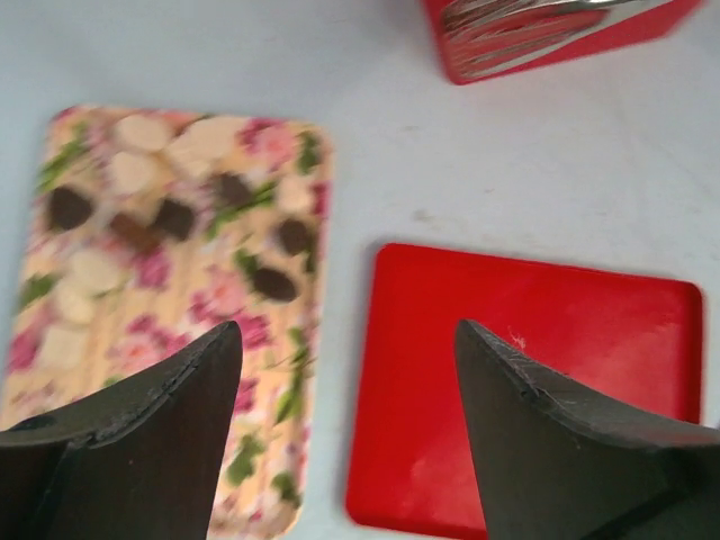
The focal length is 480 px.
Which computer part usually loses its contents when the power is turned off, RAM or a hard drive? RAM
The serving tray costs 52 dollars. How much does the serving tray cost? 52 dollars
I need to know if the floral tray at column 200, row 303 is closer than 20 cm to the camera. no
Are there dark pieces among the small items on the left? Yes, several of the small pieces on the left are dark brown or black.
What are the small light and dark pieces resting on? A flower-patterned tray
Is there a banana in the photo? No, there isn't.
